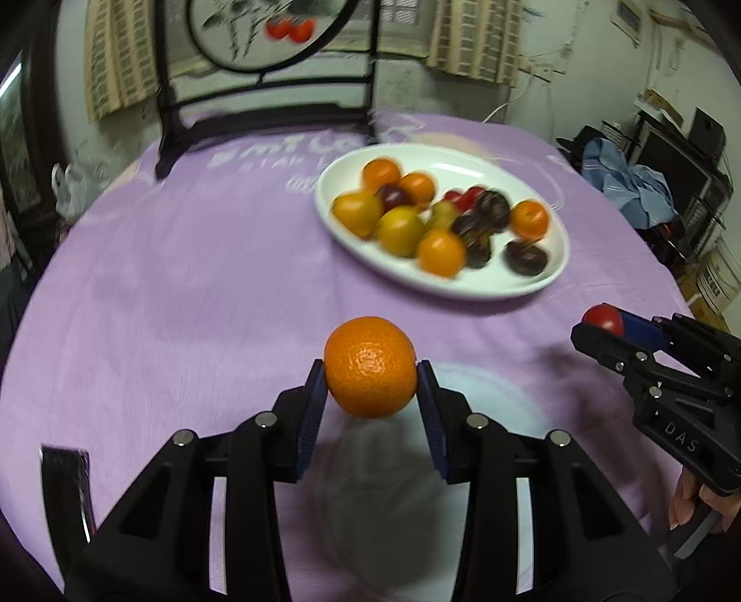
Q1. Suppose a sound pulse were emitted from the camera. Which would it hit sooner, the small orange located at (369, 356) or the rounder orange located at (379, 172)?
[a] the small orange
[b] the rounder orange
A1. a

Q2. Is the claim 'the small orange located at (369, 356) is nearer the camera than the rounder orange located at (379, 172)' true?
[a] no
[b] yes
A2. b

